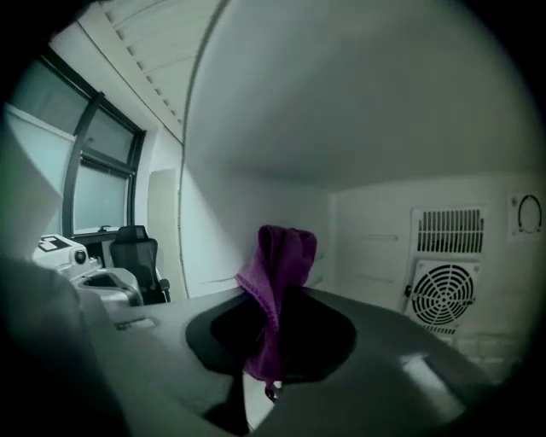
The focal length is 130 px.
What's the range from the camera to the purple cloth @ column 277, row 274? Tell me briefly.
Close to 3.7 in.
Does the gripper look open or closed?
It looks closed, pinching fabric
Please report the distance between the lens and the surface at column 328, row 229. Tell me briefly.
Estimated at 7.9 in.
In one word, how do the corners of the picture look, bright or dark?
Dark
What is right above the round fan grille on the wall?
A rectangular slatted vent is right above the round fan grille.
